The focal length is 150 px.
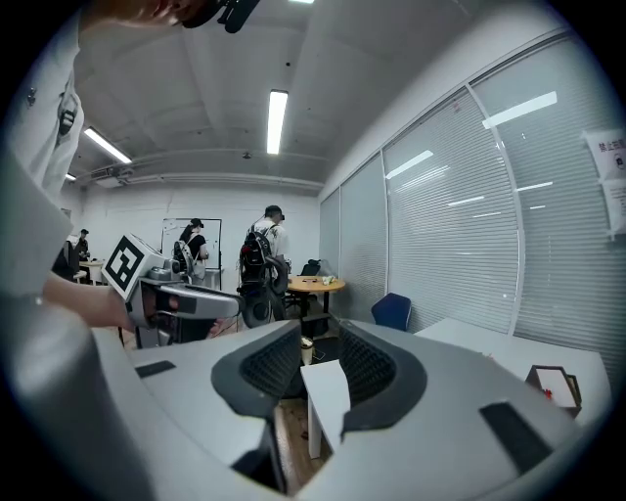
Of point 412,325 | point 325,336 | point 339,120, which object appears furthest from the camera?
point 339,120

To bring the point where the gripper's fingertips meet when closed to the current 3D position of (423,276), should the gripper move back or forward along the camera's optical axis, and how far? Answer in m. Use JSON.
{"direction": "forward", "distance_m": 0.913}

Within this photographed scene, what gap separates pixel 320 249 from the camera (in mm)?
3470

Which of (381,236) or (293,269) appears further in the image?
(293,269)

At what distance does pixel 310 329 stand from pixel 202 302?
1.257 metres

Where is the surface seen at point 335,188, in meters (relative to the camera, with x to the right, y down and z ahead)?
(0.375, -1.135, 2.634)

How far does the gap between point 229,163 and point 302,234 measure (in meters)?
2.524

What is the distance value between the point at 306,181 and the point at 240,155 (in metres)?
1.839

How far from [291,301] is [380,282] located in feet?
6.503

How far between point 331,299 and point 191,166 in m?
4.556

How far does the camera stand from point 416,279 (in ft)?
3.551

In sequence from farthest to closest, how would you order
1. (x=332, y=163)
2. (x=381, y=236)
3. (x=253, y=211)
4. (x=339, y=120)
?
(x=253, y=211) → (x=332, y=163) → (x=339, y=120) → (x=381, y=236)

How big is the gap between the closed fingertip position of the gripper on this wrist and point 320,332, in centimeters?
228.1

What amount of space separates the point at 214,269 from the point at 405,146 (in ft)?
10.601

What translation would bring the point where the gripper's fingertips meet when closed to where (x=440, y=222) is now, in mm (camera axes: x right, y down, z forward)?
(919, -247, 780)

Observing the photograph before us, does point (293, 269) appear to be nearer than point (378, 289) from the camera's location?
No

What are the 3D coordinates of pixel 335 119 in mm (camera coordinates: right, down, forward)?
(379, -2443, 2260)

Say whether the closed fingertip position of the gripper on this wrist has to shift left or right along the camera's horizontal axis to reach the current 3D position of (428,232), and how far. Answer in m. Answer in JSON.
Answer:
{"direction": "right", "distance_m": 0.885}

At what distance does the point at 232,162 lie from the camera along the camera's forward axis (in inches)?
118.84

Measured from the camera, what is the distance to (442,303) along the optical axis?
830mm

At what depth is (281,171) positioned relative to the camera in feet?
10.928

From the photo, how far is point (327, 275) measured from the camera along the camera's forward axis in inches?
119.05

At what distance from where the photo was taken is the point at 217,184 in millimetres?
3057

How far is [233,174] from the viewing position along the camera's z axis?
2.764m

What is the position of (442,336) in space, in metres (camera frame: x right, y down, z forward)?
(0.669, 0.460, 0.571)

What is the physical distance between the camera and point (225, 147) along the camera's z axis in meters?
2.850

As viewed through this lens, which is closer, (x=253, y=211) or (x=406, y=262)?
(x=406, y=262)
